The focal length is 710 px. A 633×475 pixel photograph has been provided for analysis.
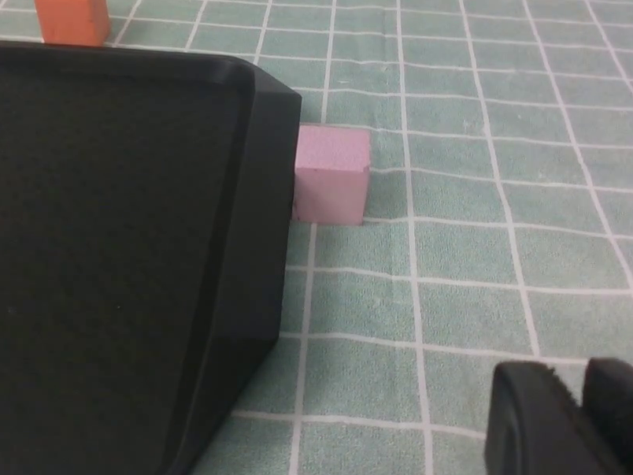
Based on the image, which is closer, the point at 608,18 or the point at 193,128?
the point at 193,128

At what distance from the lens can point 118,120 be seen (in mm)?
403

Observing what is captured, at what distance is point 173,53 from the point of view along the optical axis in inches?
17.44

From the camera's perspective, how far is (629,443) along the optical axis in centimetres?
10.0

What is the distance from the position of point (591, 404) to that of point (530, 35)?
0.462 meters

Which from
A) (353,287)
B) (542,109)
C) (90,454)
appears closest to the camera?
(90,454)

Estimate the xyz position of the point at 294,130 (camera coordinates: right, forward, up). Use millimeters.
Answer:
(-11, 366, 55)

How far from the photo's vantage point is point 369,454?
0.850ft

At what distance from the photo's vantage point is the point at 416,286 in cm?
32.6

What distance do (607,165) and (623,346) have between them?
5.35 inches

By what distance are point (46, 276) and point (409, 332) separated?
0.160m

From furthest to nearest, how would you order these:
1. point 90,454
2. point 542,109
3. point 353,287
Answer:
point 542,109 > point 353,287 > point 90,454

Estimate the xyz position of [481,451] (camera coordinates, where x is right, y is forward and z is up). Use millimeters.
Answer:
(59, 264, -77)

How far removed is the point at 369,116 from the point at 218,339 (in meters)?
0.213

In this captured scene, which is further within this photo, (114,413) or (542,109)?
(542,109)

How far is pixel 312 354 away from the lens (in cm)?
29.1

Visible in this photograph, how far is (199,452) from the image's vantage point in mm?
236

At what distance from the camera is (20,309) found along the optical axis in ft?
0.965

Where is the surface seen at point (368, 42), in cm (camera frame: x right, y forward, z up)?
(3.6, 50.4, 13.7)

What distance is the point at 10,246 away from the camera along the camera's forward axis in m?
0.322

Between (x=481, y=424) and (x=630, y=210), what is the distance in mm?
167

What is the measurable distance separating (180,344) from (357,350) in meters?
0.072
